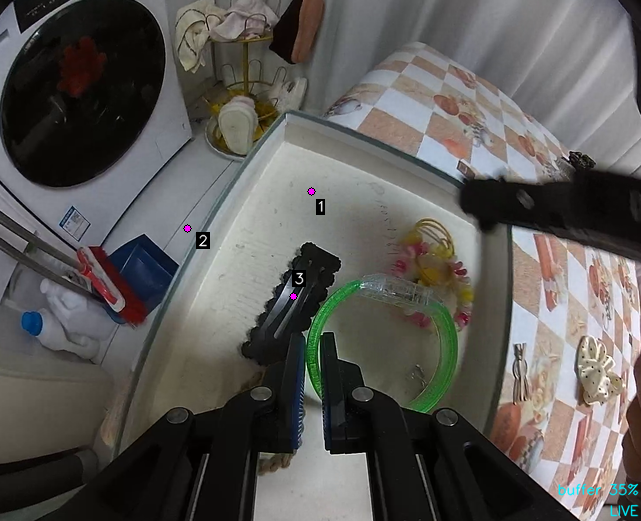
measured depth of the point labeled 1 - 20.4 centimetres
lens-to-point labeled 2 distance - 79.0 centimetres
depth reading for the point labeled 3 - 16.4 centimetres
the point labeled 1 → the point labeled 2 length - 72.2 centimetres
